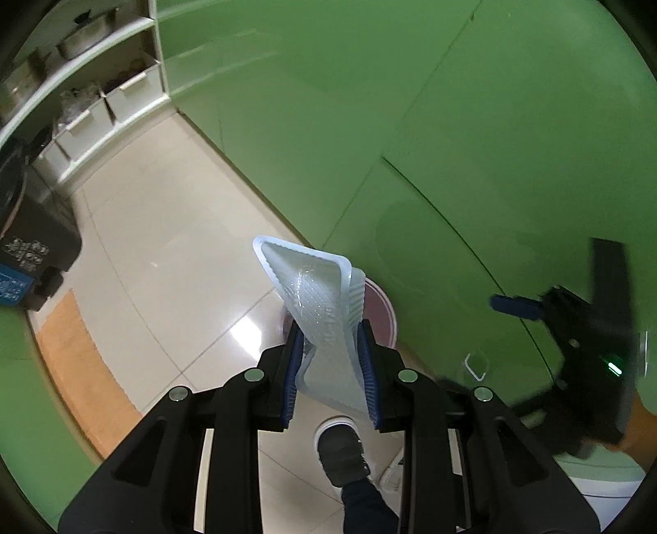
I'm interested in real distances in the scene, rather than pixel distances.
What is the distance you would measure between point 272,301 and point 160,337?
12.16 inches

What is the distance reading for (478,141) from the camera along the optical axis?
16.4cm

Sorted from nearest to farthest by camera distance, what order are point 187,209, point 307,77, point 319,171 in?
point 307,77 → point 319,171 → point 187,209

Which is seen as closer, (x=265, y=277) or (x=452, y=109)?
(x=452, y=109)

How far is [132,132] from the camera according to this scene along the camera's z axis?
0.613m

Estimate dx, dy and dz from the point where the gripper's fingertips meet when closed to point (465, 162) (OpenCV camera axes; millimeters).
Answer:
(124, -129, 58)

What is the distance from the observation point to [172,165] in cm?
63.9

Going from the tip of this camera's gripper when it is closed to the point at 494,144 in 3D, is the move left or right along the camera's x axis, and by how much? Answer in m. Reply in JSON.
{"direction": "right", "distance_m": 0.136}

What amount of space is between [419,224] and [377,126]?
127 mm

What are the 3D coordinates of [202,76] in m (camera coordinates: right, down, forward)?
(-0.277, -0.423, 0.389)

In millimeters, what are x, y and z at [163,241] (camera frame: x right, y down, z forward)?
(-440, -71, 577)

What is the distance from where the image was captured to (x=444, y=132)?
0.184 m

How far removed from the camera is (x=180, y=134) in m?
0.675

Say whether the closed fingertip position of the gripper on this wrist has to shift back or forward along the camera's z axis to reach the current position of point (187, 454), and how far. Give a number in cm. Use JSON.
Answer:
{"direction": "back", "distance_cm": 8.5}

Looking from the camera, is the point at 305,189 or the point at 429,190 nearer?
the point at 429,190

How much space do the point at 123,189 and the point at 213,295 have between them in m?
0.482

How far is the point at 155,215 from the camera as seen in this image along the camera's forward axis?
58.8 centimetres

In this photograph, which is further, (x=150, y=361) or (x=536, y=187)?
(x=150, y=361)

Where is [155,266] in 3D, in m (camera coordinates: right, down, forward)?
(-0.451, -0.003, 0.555)

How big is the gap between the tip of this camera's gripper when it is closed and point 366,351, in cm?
3.9

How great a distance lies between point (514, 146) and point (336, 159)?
0.228m

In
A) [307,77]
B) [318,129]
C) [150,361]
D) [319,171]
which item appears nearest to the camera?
[307,77]

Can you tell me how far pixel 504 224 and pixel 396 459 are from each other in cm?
67.4

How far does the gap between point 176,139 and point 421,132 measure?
0.820 meters

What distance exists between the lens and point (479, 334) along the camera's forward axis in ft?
1.104

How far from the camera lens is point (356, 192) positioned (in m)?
0.341

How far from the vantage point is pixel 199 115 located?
548mm
